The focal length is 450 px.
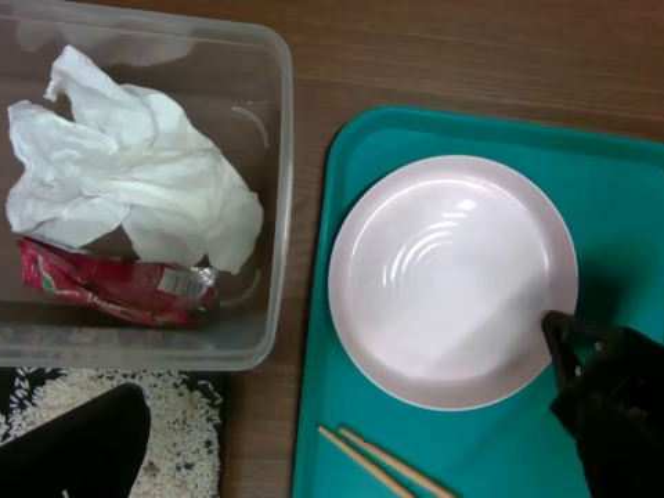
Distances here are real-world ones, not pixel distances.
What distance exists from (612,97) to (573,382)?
0.766 ft

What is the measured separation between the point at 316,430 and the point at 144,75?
28.1 cm

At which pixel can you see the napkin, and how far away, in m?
(130, 166), 0.303 m

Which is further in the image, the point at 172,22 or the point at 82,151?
the point at 82,151

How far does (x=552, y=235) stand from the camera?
331 millimetres

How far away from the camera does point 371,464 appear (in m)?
0.34

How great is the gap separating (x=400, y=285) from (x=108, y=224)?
21.0 centimetres

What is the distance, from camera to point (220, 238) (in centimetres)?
32.4

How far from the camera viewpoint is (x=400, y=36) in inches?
13.34

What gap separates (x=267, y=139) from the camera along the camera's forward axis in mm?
338

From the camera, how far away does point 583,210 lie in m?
0.34

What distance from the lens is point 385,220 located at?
333 millimetres

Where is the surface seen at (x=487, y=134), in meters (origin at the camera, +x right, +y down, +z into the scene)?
(0.119, -0.087, 0.334)

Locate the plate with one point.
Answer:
[447, 278]

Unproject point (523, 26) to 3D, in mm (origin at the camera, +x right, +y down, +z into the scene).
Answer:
(151, -174, 341)

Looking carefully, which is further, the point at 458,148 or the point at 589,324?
the point at 458,148

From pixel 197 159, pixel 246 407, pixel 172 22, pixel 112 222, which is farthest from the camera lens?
pixel 246 407

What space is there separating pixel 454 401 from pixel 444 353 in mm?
38

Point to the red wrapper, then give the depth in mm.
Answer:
[108,282], 317 mm

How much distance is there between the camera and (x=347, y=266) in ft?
1.07
